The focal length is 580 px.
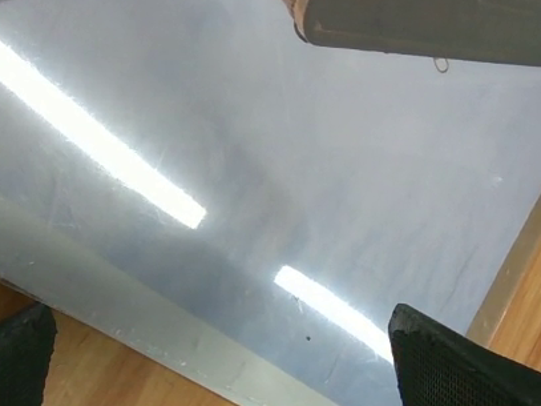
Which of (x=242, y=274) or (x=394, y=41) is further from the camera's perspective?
(x=394, y=41)

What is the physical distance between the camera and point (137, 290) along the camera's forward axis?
155 mm

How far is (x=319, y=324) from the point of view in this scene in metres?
0.200

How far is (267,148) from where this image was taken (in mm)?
174

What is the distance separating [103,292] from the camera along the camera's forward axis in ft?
0.489

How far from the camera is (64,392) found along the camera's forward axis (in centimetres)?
15.0

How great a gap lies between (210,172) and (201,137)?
0.010 metres

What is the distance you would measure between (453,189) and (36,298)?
0.162 meters

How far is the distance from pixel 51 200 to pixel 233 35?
0.221 feet

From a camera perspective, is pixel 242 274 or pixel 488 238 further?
pixel 488 238

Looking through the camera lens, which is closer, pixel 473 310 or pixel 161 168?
pixel 161 168

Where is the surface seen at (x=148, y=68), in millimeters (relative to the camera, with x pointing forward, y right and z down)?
(148, -32, -34)

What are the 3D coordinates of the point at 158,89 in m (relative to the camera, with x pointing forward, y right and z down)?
(0.150, -0.030, -0.029)

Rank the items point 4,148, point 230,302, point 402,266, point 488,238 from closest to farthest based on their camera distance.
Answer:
point 4,148 < point 230,302 < point 402,266 < point 488,238

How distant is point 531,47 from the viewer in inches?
9.63

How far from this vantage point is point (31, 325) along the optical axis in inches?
4.87

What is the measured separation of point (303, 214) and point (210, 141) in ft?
0.140

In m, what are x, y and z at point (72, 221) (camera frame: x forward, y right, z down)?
(0.141, -0.050, 0.005)

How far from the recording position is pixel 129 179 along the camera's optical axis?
0.149m

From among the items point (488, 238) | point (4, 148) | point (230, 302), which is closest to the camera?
point (4, 148)

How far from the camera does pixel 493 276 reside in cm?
25.9

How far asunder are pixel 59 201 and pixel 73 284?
0.87 inches

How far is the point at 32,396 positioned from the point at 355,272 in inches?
4.68
